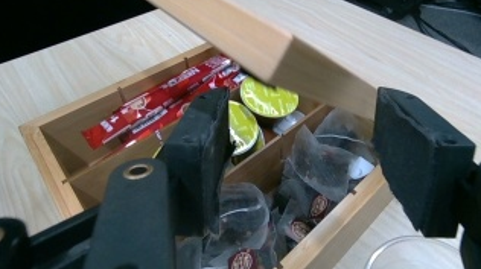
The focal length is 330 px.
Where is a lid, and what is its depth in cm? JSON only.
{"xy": [270, 101], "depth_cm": 28.9}
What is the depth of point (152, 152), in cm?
26.1
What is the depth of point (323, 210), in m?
0.225
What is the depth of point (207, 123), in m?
0.078
